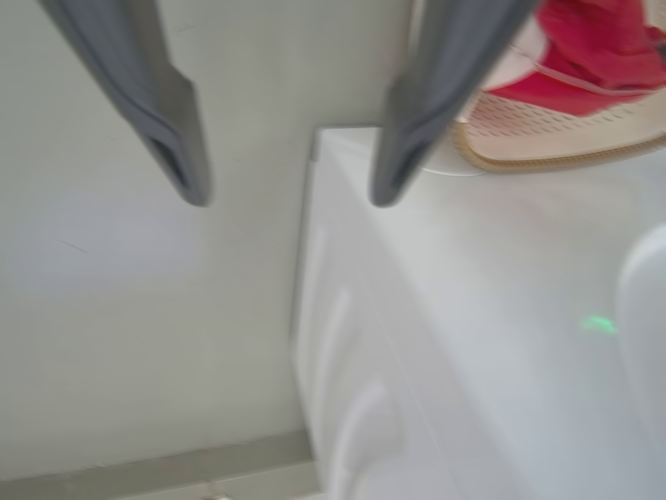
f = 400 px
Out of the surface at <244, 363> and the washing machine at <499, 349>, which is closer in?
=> the washing machine at <499, 349>
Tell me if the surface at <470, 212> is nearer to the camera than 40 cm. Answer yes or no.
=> yes
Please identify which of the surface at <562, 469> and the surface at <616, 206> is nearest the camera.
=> the surface at <562, 469>
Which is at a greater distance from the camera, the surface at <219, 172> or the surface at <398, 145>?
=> the surface at <219, 172>
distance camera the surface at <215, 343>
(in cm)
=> about 68.5 cm
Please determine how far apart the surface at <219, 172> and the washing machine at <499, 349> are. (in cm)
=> about 35.6 cm
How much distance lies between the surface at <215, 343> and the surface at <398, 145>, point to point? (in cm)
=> about 66.1 cm
